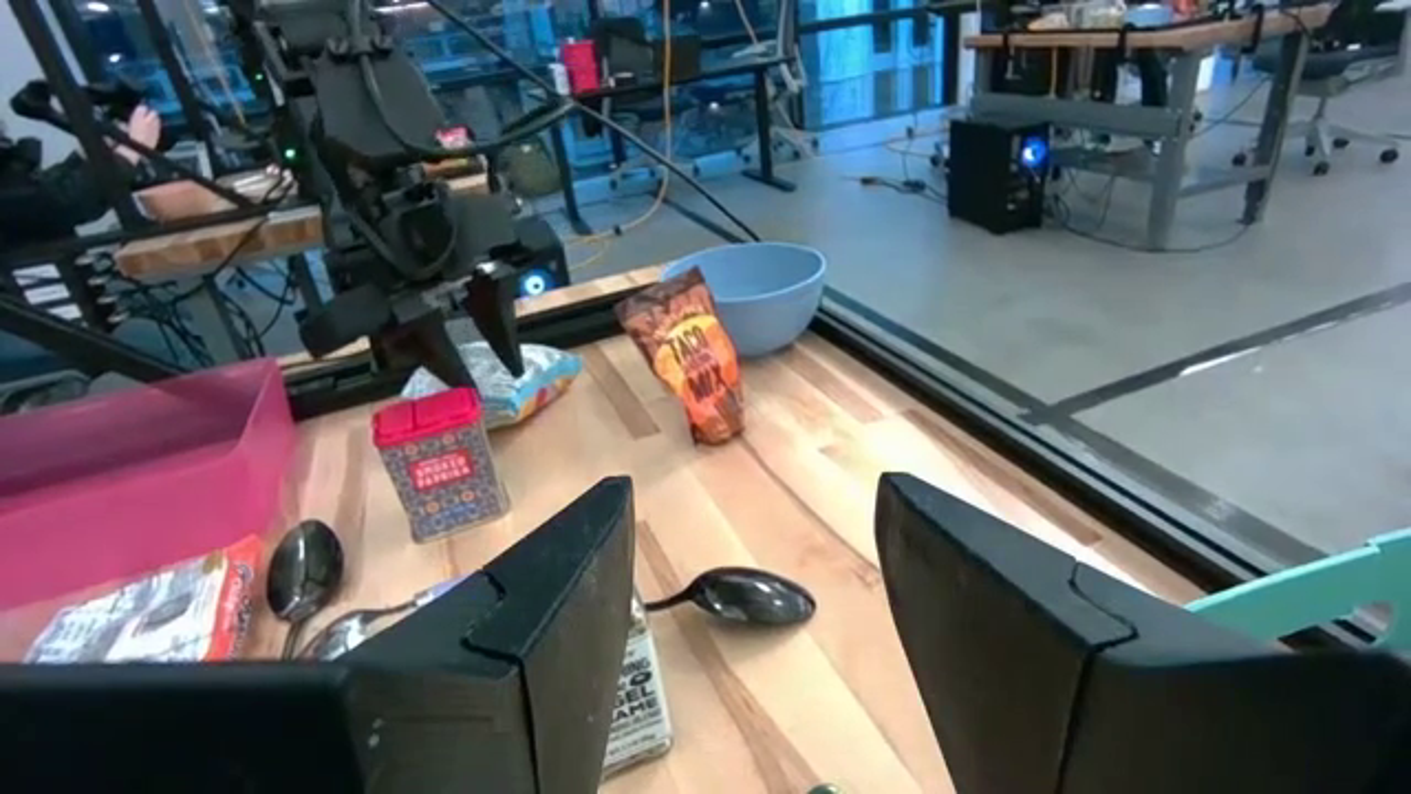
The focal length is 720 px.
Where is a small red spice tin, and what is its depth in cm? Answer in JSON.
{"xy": [428, 431], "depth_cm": 44.0}
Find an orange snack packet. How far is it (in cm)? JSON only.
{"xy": [669, 318], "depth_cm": 51.0}
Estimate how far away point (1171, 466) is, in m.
1.79
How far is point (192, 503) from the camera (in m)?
0.46
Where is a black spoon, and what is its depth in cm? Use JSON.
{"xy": [305, 563], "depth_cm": 42.6}
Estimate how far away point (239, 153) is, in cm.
221.7
